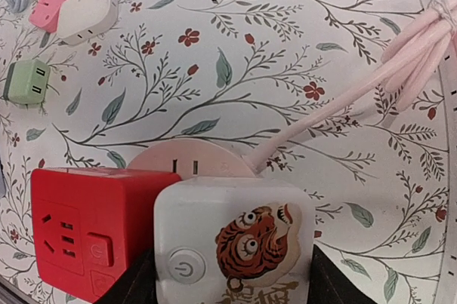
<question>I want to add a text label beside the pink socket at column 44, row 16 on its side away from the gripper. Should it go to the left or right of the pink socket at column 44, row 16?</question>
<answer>Left.</answer>
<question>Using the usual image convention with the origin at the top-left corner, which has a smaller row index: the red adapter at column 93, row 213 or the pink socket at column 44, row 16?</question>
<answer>The pink socket.</answer>
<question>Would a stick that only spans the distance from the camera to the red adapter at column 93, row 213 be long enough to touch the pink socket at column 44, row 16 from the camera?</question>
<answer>No.</answer>
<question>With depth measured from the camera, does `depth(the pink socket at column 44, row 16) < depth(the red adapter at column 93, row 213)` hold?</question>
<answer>No.</answer>
